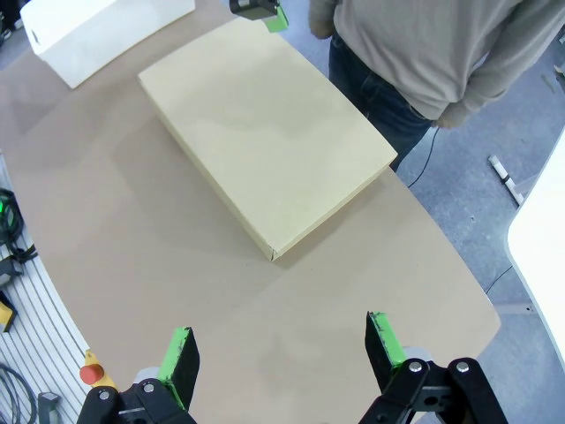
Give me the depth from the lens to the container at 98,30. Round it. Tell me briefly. The depth is 46cm.
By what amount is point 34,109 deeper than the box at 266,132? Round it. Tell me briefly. by 12cm
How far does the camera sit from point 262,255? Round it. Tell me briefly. I'd say 49cm.
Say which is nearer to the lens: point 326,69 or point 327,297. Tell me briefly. Point 327,297 is in front.
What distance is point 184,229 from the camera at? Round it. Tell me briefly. Close to 49cm.
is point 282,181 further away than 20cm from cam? yes
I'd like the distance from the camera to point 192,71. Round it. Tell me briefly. The depth is 42cm.
